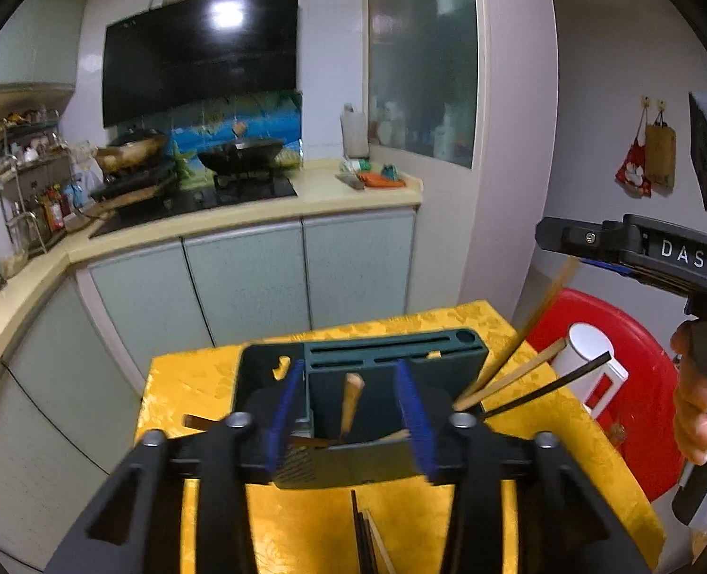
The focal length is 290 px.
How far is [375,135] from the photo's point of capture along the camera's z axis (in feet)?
3.859

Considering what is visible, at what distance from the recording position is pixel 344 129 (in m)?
1.182

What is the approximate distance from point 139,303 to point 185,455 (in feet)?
3.158

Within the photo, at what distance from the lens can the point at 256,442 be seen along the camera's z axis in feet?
0.225

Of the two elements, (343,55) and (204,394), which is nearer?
(204,394)

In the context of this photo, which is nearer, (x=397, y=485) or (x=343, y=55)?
(x=397, y=485)

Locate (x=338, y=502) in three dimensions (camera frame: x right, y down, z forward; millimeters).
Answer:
(-15, 233, 254)

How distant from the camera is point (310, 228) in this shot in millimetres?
856

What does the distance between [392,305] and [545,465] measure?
1.086 metres

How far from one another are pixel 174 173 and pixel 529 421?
1.333 meters

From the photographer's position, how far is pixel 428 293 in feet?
3.241

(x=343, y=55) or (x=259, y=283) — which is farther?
(x=343, y=55)

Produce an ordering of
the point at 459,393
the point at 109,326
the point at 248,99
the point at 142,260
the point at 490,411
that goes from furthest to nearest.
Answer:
the point at 248,99 > the point at 109,326 > the point at 142,260 > the point at 459,393 > the point at 490,411

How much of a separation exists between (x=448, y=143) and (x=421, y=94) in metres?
0.229

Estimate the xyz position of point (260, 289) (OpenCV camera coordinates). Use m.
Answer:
(-0.297, 0.007, 0.901)

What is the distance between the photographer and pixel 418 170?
35.46 inches

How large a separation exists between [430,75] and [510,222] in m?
0.515

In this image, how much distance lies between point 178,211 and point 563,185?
2.220 metres

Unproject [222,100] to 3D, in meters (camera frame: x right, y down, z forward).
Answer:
(-0.561, -0.815, 0.982)

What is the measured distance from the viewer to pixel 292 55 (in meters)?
0.878

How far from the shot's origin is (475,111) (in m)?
0.582

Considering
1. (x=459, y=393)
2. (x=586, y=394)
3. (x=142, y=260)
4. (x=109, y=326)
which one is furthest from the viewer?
(x=109, y=326)

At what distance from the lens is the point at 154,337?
846 mm
